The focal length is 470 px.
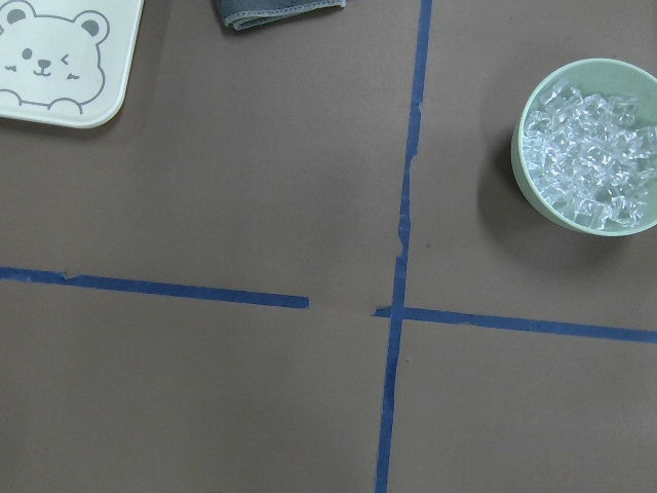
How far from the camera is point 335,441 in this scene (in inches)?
14.75

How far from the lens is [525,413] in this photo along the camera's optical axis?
385 mm

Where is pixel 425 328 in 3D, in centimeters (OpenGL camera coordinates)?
(7.8, -6.8, -38.7)

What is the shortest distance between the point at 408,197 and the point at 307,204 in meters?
0.084

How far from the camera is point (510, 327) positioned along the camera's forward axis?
391 millimetres

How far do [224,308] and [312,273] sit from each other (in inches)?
2.99

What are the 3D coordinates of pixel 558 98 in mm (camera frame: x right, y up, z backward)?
(179, 115, -371)

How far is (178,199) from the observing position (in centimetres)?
38.8

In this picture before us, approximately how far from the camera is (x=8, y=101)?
1.268 feet

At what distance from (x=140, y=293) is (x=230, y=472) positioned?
157mm

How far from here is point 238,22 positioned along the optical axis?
395mm

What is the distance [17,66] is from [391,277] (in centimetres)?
35.5

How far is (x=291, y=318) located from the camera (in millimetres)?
383

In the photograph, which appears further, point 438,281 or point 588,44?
point 588,44

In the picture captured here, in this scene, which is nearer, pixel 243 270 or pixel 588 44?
pixel 243 270

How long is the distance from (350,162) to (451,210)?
0.093 metres

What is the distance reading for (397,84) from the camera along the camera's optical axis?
1.336 feet

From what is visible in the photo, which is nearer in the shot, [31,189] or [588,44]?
[31,189]

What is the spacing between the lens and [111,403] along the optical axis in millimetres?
369

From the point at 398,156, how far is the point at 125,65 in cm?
23.8

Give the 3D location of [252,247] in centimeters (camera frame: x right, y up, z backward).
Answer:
(-6.3, -0.2, -38.7)
